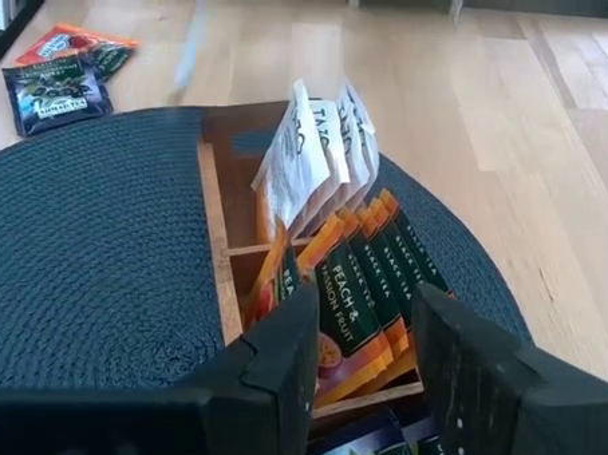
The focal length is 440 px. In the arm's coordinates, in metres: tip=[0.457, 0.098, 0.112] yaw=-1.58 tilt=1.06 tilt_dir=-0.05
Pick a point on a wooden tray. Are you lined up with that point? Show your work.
Wooden tray: at (226, 169)
Where the gripper would land if lowered vertically: (340, 413)
Offset right in the picture ≈ -0.062 m
Offset up in the picture ≈ 0.134 m
Picture right, in the arm's axes = (cos(yaw), sin(yaw)) = (cos(-1.58), sin(-1.58)) = (-0.009, -1.000)
Picture up, in the arm's axes = (-sin(yaw), cos(yaw)) = (1.000, -0.009)
Move = offset right × picture right + offset up × picture up = -0.062 × (-0.009, -1.000) + 0.134 × (1.000, -0.009) = (0.135, 0.061) m
Target = tip + move = (0.457, 0.098) + (0.135, 0.061) = (0.592, 0.159) m
Length of the move = √(0.135² + 0.061²) = 0.148 m
Lined up (within 0.02 m)? 0.148 ≥ 0.02, so no
